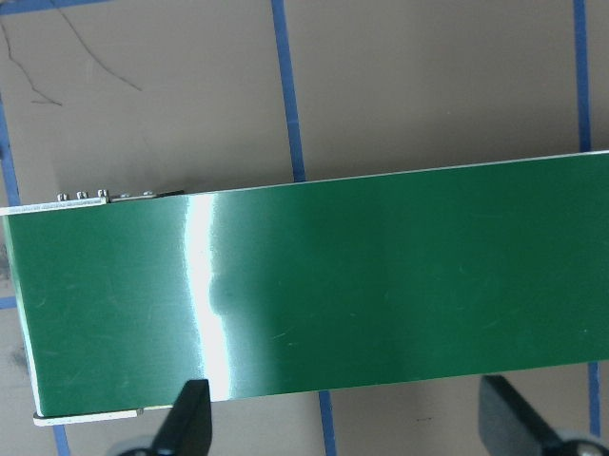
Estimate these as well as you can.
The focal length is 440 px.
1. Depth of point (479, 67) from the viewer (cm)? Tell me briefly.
The estimated depth of point (479, 67) from the camera is 36.1 centimetres.
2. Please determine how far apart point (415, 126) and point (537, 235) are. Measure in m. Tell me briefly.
Point (415, 126) and point (537, 235) are 0.128 metres apart.
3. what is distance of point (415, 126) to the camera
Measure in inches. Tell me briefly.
The estimated depth of point (415, 126) from the camera is 14.4 inches.
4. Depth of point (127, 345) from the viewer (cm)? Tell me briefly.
Point (127, 345) has a depth from the camera of 31.6 centimetres.
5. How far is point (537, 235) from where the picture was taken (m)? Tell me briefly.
Point (537, 235) appears at a camera distance of 0.310 metres.
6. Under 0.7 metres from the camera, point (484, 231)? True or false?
True.
